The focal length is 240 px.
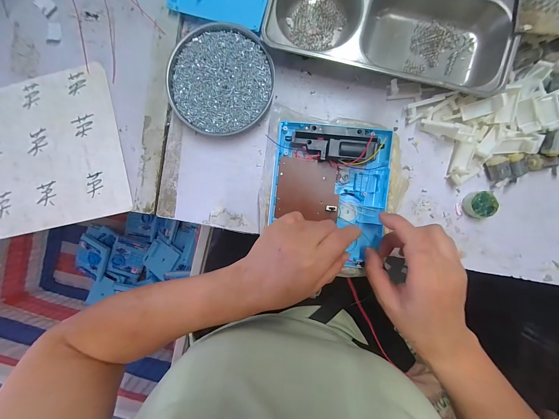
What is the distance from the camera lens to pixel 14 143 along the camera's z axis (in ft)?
1.122

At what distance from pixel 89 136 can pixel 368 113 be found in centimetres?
38.4

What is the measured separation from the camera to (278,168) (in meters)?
0.284

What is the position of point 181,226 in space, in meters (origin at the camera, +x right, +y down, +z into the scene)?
(-0.395, 0.068, 0.953)

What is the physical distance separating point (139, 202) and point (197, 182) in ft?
0.282

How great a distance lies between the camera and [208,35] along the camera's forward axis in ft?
0.991

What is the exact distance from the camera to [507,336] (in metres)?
0.744

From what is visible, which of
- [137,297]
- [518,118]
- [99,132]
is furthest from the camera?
[99,132]

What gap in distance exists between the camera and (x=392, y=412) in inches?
7.25

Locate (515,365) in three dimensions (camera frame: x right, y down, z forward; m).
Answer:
(0.715, 0.475, 0.720)

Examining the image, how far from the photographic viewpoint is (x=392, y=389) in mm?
204

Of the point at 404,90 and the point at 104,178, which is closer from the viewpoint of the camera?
the point at 404,90

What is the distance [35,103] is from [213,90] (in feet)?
0.855

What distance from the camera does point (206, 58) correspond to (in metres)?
0.306

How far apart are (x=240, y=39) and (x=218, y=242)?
15.97 inches

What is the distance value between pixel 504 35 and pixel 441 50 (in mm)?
59

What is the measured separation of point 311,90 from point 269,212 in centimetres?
17.6

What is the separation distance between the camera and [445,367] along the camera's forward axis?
22.0 cm

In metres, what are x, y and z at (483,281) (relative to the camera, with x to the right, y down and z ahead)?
(0.692, 0.245, 0.804)

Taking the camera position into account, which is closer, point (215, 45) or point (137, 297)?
point (137, 297)

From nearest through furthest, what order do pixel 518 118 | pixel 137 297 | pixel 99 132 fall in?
1. pixel 137 297
2. pixel 518 118
3. pixel 99 132

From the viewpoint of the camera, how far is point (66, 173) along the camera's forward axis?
33.7 cm
